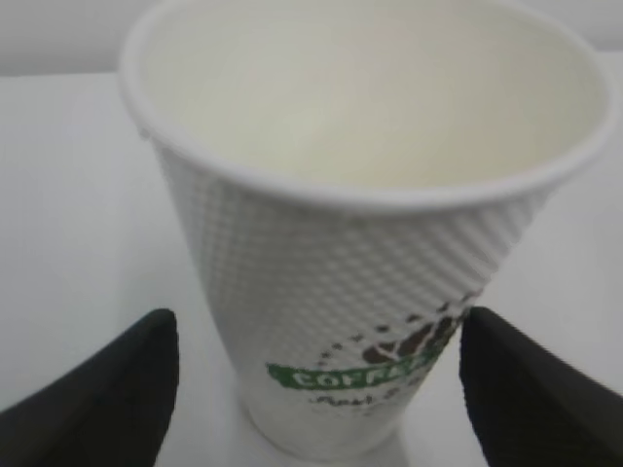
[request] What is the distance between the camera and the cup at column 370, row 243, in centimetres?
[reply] Estimated at 6.4 centimetres.
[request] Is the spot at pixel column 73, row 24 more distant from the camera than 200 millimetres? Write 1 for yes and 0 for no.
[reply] 1
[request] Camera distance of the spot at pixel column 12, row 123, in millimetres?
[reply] Roughly 235 millimetres from the viewpoint.
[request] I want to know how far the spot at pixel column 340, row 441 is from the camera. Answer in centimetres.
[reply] I'd say 13.2 centimetres.
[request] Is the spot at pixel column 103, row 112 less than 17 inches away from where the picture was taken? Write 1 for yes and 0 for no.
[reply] 1
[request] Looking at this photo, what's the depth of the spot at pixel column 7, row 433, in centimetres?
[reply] It's roughly 6.9 centimetres from the lens.
